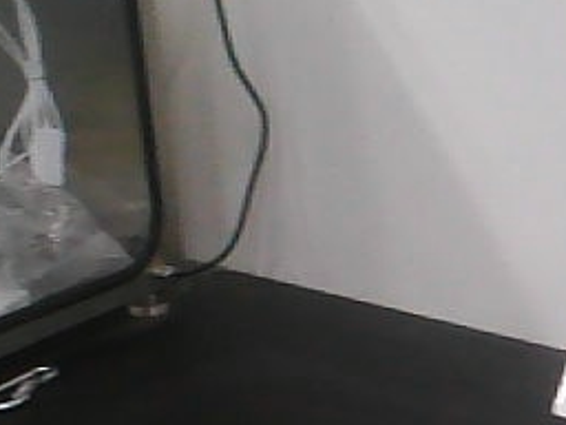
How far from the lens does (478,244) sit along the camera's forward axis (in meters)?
1.13

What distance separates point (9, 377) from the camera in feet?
3.56

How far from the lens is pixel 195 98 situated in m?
1.35

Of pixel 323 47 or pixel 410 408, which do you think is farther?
pixel 323 47

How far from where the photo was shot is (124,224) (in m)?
1.20

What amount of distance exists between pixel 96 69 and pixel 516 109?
1.408ft

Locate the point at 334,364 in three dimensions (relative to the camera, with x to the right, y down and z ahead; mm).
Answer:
(52, 152, 1083)

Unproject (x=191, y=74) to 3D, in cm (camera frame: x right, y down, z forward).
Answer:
(-10.8, -16.5, 134.1)

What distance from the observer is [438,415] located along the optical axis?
962 mm

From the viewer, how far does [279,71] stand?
49.23 inches

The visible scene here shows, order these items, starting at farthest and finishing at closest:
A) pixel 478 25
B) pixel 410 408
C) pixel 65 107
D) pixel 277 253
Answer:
1. pixel 277 253
2. pixel 65 107
3. pixel 478 25
4. pixel 410 408

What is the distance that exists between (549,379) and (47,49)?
0.59m

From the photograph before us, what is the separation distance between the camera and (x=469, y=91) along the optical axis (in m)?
1.09

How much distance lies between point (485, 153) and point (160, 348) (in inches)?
15.53

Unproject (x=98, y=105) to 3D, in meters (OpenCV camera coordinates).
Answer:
(-0.188, -0.109, 1.160)

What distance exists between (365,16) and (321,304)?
0.33 m

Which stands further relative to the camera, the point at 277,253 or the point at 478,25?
the point at 277,253

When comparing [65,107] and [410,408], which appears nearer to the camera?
[410,408]

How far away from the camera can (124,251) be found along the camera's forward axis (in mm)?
1208

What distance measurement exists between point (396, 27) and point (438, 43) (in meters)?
0.05

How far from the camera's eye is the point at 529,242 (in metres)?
1.09

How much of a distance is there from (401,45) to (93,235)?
0.38 meters

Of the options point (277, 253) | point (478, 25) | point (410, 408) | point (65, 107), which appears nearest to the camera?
point (410, 408)
